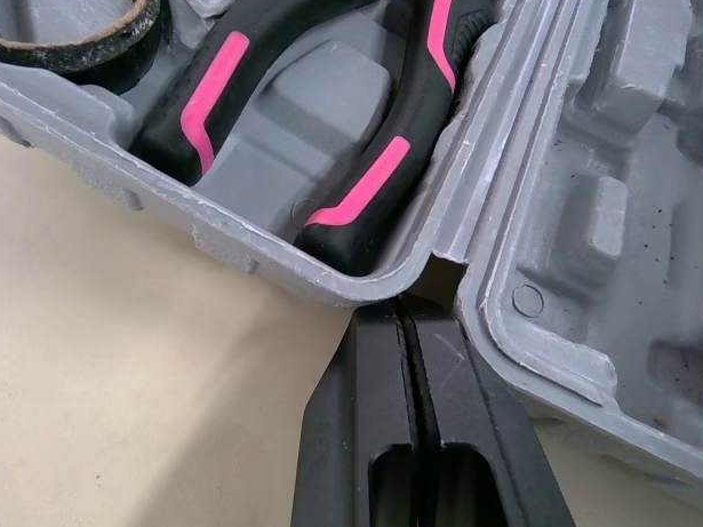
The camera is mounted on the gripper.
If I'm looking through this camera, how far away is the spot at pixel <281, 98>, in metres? It's about 0.104 metres away.
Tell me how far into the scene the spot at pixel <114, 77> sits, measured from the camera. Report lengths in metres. Maybe 0.094 metres.
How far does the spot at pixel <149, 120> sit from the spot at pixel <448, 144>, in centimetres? It's about 6.1 centimetres.
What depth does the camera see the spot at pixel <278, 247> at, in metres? Close to 0.074 metres.
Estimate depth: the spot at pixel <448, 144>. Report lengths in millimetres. Its depth is about 96 millimetres.
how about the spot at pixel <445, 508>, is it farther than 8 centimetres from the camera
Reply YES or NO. NO.
